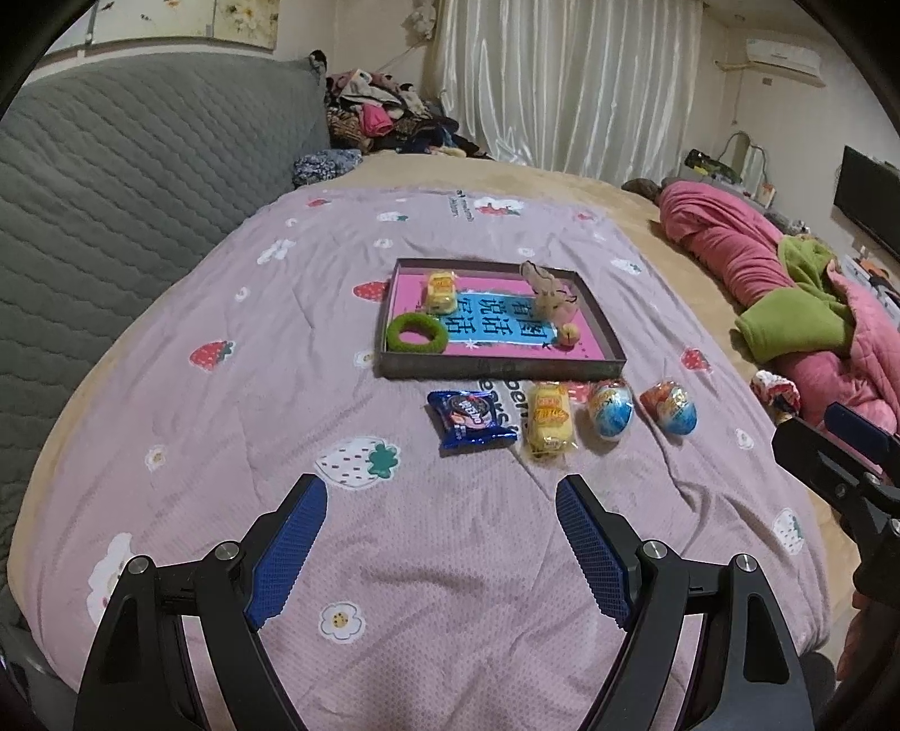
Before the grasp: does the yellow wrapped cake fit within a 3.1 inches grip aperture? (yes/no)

yes

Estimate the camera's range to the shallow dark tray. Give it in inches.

15.6 inches

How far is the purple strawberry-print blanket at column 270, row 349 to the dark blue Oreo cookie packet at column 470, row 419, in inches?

10.4 inches

